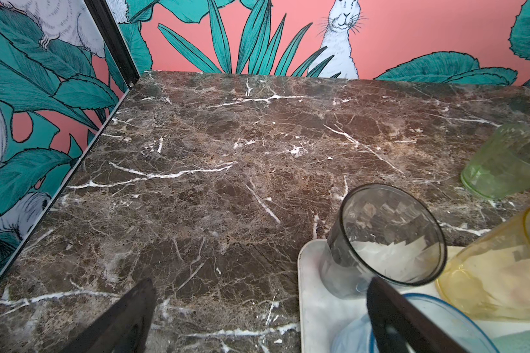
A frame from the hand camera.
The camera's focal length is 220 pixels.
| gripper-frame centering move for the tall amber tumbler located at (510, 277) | Right by 8.8 inches, down by 3.2 inches. |
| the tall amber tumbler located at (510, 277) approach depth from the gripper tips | 2.6 inches. |
